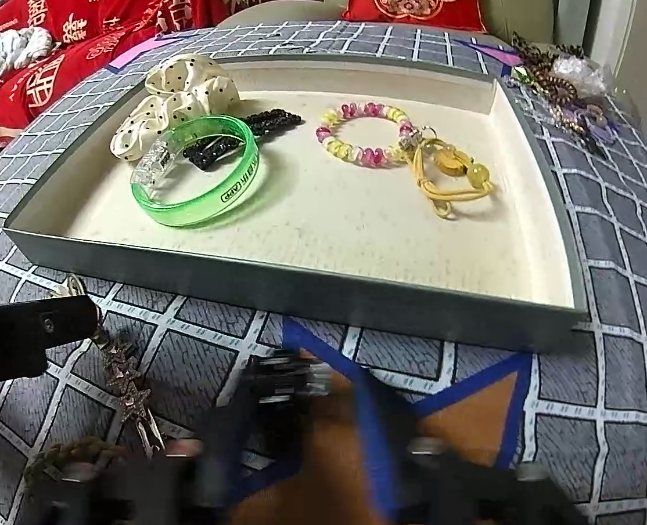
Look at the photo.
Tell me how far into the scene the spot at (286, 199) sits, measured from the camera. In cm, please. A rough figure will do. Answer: 19 cm from the camera.
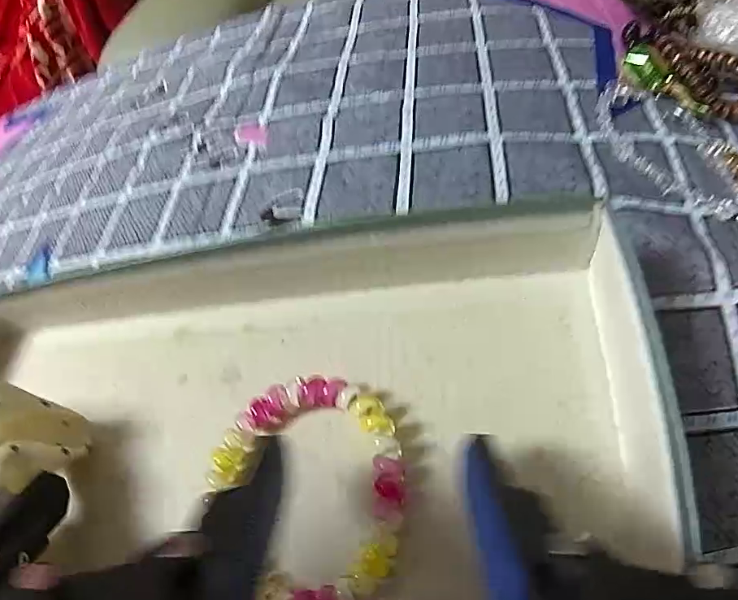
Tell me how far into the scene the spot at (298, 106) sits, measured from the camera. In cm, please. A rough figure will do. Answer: 25 cm from the camera.
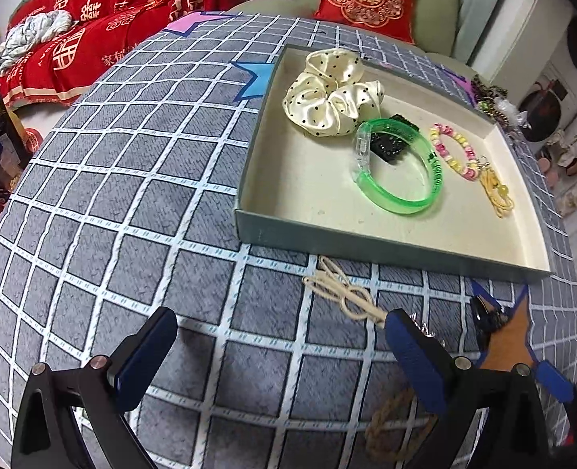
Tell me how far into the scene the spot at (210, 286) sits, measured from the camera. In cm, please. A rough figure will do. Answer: 13 cm from the camera.
